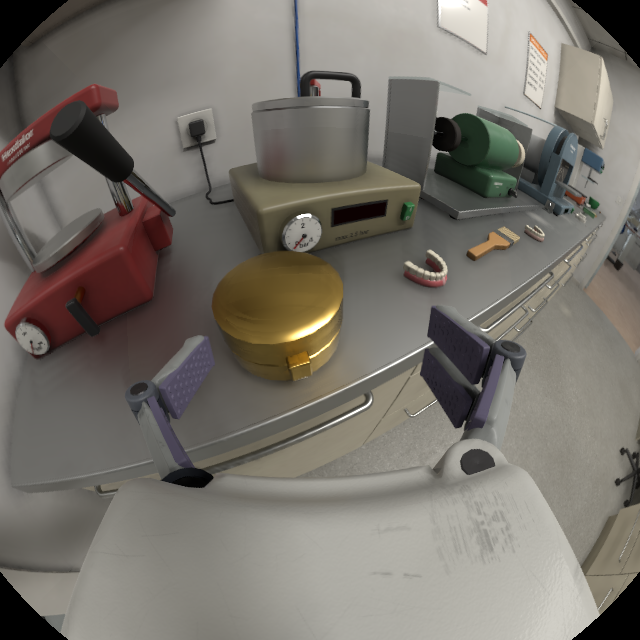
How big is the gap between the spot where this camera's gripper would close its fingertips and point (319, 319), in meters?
0.035

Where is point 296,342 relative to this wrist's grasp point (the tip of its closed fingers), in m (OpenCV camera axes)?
(-0.014, 0.000, 0.027)

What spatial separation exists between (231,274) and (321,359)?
0.334 feet

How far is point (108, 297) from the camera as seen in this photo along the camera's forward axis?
0.713ft

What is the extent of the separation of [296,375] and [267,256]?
107 millimetres

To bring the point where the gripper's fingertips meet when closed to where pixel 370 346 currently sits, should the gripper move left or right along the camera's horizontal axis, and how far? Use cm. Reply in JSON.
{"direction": "right", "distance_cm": 4.6}

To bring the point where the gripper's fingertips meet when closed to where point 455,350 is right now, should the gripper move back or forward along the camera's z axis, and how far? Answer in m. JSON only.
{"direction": "back", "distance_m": 0.031}

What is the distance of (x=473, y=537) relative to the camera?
0.066 feet

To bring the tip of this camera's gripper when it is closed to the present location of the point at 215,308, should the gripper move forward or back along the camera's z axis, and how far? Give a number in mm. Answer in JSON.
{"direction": "forward", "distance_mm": 41}

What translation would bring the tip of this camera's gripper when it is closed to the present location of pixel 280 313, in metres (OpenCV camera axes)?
(-0.026, -0.019, 0.034)

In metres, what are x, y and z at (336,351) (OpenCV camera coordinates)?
(0.015, 0.028, 0.215)

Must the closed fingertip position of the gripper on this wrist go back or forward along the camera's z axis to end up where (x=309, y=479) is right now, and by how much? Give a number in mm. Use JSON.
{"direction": "back", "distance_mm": 90}

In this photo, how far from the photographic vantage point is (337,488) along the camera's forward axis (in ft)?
0.120

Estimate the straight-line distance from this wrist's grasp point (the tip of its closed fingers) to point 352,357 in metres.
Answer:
0.087

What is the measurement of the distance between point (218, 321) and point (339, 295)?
0.089m

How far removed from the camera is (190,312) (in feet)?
0.814

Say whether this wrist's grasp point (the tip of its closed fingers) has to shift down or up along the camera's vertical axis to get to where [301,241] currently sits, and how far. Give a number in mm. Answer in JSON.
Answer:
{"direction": "up", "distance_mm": 104}

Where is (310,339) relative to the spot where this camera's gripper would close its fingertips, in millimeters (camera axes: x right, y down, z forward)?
(-6, -2, 32)

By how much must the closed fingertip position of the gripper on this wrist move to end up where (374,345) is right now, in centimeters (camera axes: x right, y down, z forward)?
(5.0, 0.8, 8.8)

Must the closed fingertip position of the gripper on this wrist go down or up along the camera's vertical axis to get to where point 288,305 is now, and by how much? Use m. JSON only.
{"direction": "up", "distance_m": 0.025}
